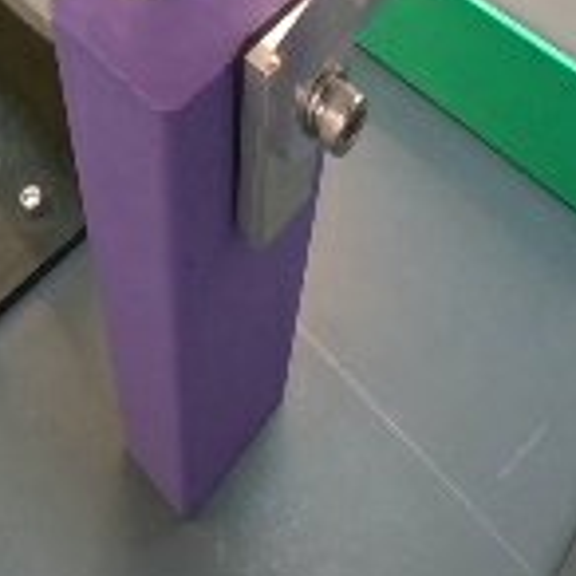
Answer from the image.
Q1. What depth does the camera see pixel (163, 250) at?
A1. I'd say 14.2 cm.

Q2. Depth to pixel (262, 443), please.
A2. Depth: 24.4 cm.

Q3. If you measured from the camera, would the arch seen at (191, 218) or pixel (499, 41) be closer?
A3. Going with the arch seen at (191, 218).

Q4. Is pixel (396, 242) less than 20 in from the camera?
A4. Yes

